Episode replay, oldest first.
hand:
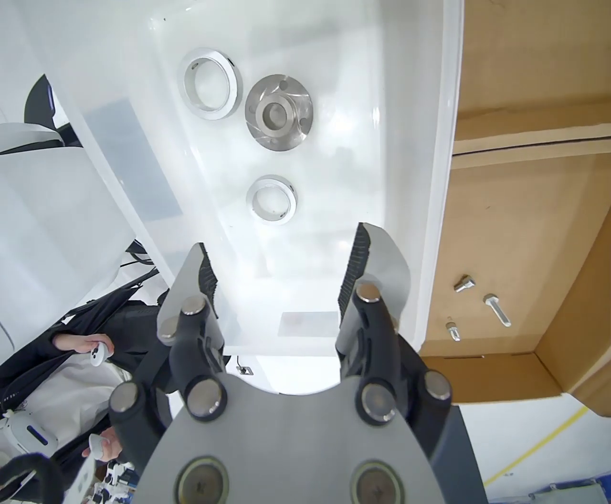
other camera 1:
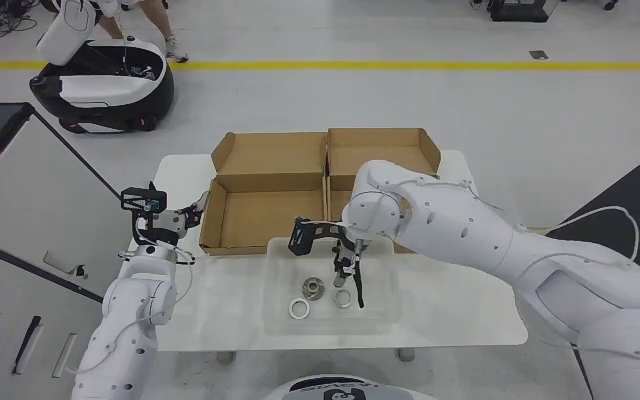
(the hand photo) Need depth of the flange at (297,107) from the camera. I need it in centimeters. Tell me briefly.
The camera is 17.4cm from the flange at (297,107).

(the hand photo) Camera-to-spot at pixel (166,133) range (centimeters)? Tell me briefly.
20.8cm or so.

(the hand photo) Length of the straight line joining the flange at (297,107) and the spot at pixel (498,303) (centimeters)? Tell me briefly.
Somewhere around 31.5cm.

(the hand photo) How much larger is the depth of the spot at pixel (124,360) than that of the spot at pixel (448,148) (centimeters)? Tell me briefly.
Around 68.2cm, I think.

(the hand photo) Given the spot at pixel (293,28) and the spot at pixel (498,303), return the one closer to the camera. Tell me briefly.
The spot at pixel (293,28) sits closer.

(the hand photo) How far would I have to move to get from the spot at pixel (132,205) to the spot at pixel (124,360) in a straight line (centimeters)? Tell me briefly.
Straight line: 90.3cm.

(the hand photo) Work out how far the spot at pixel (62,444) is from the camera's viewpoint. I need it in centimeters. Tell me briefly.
63.7cm or so.

